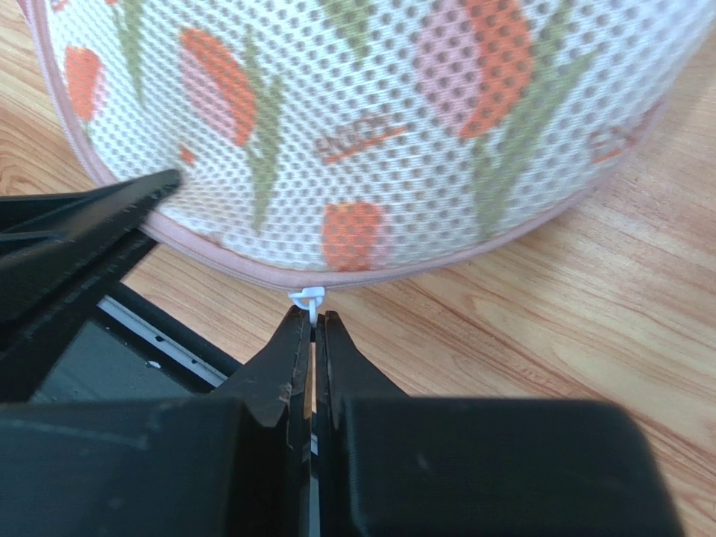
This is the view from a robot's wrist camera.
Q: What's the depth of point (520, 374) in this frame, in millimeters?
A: Roughly 162 mm.
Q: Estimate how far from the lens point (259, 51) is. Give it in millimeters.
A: I'd estimate 100 mm.
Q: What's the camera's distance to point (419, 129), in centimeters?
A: The depth is 9.9 cm.
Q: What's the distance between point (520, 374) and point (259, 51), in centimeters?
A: Best guess: 12.6 cm.
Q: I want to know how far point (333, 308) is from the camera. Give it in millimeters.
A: I'd estimate 180 mm.
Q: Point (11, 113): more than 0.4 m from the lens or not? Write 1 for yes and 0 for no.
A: 0
